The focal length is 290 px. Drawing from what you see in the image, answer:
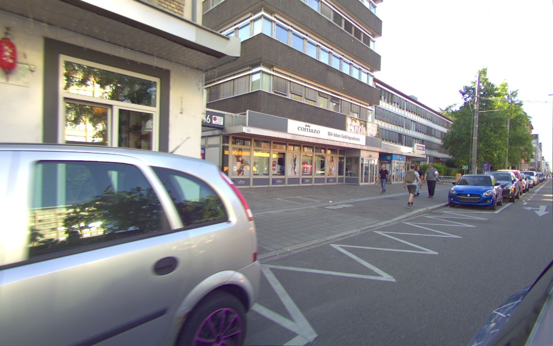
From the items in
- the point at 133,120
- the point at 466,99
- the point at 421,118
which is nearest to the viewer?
the point at 133,120

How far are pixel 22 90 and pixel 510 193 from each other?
19.9 m

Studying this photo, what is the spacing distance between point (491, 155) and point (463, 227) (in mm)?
39985

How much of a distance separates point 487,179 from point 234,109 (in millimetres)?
13538

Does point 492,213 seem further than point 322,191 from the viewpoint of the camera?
No

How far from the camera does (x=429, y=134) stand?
66712mm

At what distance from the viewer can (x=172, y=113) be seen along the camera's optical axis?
6386mm

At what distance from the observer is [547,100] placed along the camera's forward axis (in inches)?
1014

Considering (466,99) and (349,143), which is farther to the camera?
(466,99)

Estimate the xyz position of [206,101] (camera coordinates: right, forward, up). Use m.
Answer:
(-1.66, 7.10, 1.63)

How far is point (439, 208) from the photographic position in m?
11.9

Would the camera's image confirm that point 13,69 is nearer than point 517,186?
Yes

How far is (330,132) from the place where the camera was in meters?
19.2

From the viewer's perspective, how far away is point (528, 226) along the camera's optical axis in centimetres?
810

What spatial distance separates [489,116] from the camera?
1456 inches

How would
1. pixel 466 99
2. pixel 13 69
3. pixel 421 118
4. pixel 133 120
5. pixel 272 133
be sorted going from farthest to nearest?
pixel 421 118 → pixel 466 99 → pixel 272 133 → pixel 133 120 → pixel 13 69

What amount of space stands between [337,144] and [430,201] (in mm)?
8263

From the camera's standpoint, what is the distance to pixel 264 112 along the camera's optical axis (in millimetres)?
14832

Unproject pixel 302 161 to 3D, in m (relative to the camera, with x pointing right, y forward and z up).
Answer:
(2.03, 19.56, 0.54)

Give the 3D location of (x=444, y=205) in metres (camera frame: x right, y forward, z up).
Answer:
(7.72, 12.86, -1.54)

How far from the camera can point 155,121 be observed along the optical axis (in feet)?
20.0

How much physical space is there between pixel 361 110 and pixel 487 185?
13181 mm

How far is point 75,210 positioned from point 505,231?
365 inches
